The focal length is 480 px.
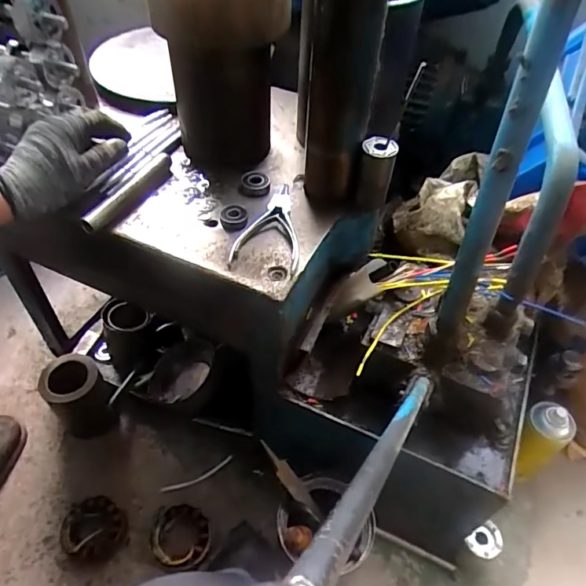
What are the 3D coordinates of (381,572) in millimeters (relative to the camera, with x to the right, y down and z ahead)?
(127, 402, 690)

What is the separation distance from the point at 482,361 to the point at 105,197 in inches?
17.81

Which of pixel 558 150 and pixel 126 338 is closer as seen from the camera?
pixel 558 150

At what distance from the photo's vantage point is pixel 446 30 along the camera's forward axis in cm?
83.1

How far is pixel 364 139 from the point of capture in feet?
1.668

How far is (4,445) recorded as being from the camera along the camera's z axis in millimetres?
771

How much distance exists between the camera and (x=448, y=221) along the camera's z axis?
0.633 meters

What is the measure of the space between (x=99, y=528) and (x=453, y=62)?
0.877 metres

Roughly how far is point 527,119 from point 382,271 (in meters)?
0.265

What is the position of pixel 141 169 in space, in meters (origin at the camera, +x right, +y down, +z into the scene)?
(-0.178, -0.146, 0.566)

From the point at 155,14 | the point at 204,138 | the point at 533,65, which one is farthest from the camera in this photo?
the point at 204,138

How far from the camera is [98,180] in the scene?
0.549m

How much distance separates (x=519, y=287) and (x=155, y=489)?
61.5 centimetres

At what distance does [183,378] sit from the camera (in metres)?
0.854

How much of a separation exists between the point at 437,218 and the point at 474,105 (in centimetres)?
26.4

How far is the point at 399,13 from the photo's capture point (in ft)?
1.559

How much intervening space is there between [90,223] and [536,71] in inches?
16.67

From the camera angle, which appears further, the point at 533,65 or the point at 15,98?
the point at 15,98

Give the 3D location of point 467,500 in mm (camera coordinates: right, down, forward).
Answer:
(201, 239, 550)

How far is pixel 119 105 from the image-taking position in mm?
670

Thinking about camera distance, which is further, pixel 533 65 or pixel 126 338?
pixel 126 338

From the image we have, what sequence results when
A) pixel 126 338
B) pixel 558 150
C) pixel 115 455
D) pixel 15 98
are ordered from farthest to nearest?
pixel 126 338 > pixel 115 455 > pixel 15 98 > pixel 558 150

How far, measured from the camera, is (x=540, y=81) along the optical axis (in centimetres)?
34.9
